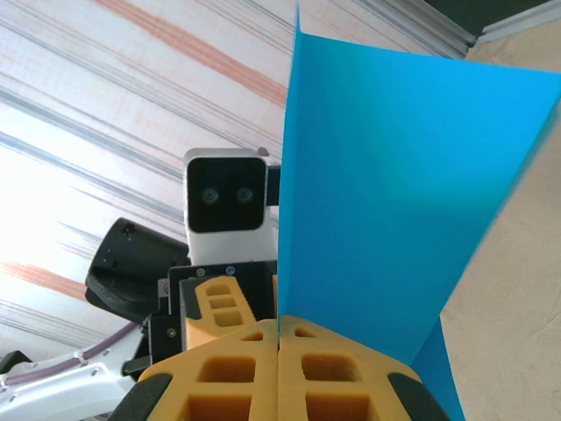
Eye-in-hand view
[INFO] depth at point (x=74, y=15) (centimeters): 57.1
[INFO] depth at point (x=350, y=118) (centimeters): 10.2
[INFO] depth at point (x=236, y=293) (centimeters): 14.7
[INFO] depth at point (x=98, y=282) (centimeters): 23.7
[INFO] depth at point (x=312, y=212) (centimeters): 11.1
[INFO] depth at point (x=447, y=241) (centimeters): 11.3
